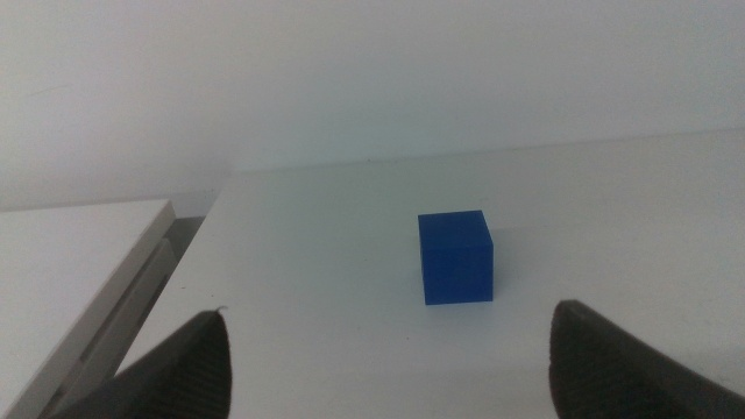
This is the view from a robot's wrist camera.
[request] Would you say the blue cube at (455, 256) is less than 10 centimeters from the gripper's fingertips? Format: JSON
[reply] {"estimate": false}
